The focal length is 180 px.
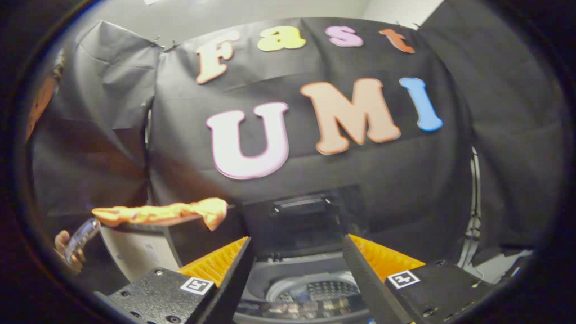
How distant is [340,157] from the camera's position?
1.812 ft

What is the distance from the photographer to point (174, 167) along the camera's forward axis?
0.561 metres

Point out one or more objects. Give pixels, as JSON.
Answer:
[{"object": "orange cloth", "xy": [165, 213]}, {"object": "open washer", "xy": [306, 289]}]

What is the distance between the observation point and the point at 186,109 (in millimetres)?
594

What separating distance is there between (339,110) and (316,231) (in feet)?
1.482

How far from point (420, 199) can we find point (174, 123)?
955 millimetres

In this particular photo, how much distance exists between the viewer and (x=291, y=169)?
0.551 meters

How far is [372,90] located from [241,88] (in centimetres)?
47.7

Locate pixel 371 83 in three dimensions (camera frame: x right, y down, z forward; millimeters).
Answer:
(309, -342, 587)

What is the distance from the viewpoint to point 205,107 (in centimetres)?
59.2

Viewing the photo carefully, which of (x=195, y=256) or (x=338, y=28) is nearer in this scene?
(x=195, y=256)

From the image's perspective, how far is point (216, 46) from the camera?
2.114 ft

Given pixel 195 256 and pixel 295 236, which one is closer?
pixel 195 256

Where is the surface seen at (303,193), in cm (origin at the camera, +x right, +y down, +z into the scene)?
(4.5, 10.7, 54.1)

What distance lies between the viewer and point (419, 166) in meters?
0.537

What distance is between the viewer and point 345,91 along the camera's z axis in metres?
0.584

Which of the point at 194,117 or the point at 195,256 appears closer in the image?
the point at 195,256

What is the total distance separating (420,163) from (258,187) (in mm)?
571
